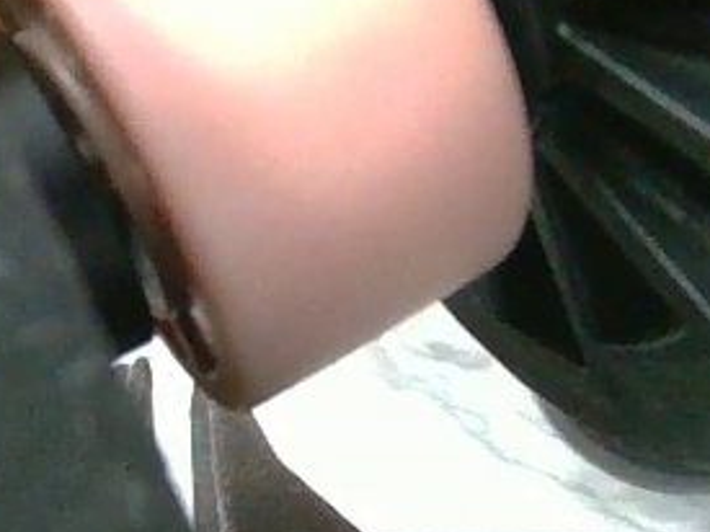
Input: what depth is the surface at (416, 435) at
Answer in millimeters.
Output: 230
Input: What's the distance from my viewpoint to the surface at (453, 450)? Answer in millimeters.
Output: 228
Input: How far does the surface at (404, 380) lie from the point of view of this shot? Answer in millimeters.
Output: 234
